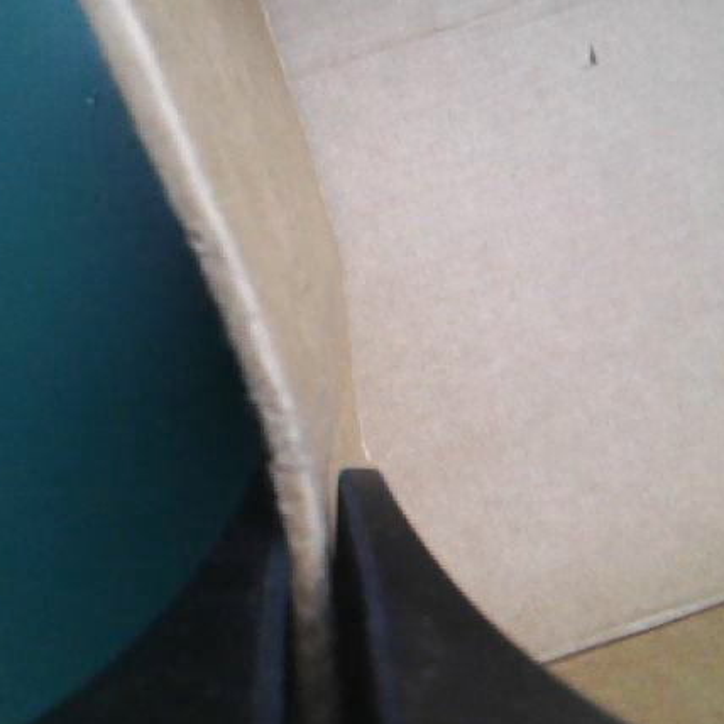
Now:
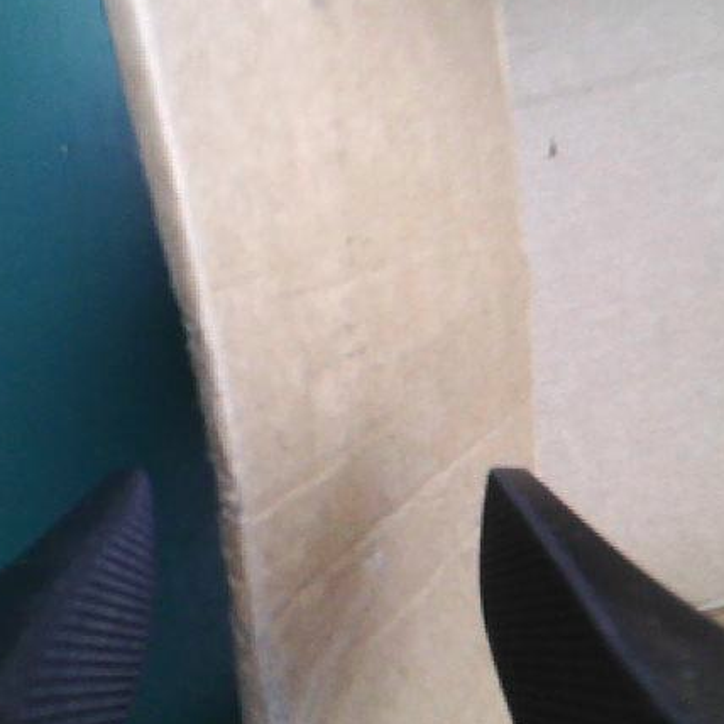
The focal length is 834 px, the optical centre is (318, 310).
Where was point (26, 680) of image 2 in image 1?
on the gripper
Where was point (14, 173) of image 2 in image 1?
[18, 118]
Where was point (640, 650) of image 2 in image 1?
on the gripper
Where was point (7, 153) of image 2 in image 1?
[8, 96]
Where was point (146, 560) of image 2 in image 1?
on the gripper
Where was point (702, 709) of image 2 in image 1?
on the gripper
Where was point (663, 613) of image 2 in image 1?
on the gripper
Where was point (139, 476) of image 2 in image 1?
on the gripper
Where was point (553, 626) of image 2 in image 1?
on the gripper
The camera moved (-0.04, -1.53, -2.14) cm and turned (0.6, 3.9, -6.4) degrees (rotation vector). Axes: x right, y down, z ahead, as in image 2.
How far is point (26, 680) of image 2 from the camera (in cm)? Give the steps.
Same point in image 1: it moves with the camera, so can't triangulate
Depth by eye ≈ 7.0 cm
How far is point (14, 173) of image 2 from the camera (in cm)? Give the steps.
Same point in image 1: (18, 118)
Lens distortion: small
With the camera's turn undone = (18, 118) rotated by (-0.6, -3.9, 6.4) degrees = (-23, 86)
Parallax in y = 86 - 173 = -87 px
Pixels from centre = 86 - 310 = -224 px
Depth = (focal length · move down - pixels from centre · move ahead) / parallax = (834 · (-1.53) - (-224) · (-2.14)) / (-87) = (-1276.02 - 479.36) / (-87) = -1755.38 / (-87) = 20.2 cm
